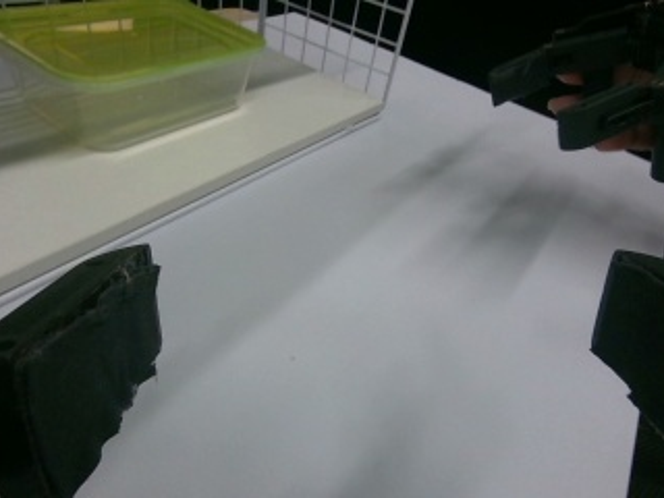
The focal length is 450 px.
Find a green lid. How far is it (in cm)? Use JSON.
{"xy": [108, 42], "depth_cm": 33.2}
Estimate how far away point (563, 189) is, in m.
0.384
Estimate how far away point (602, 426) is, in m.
0.210
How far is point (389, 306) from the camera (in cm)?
24.1
